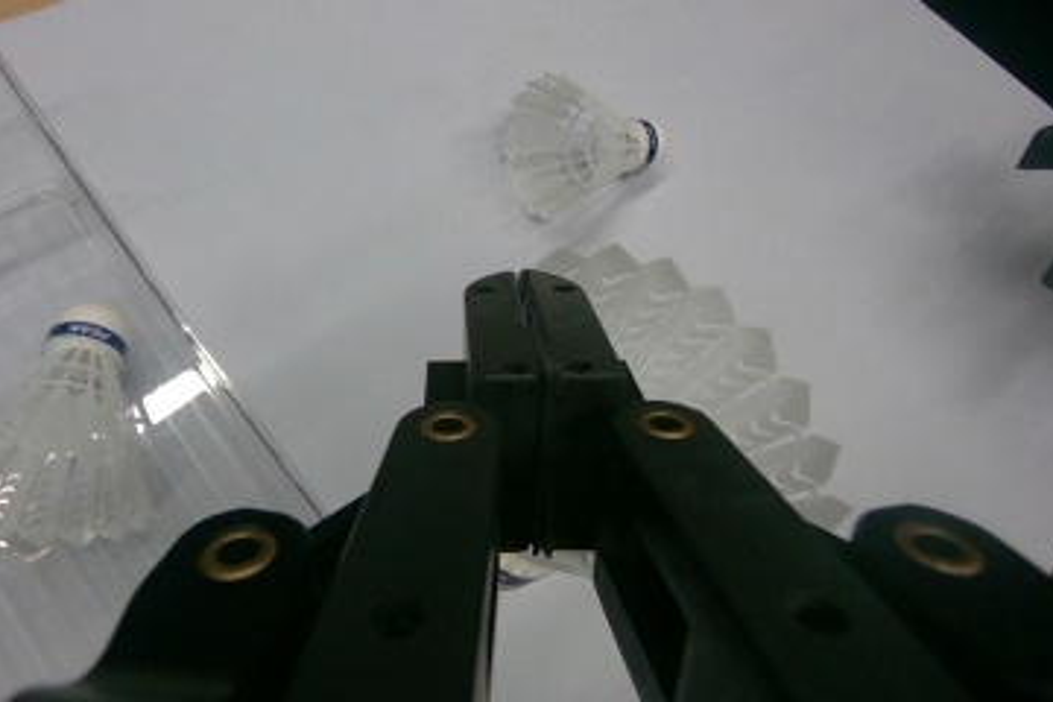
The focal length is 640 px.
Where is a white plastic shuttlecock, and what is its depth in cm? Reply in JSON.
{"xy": [33, 475], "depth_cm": 21.4}
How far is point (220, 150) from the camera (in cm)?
29.0
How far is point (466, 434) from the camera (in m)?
0.078
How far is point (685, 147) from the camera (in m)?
0.350
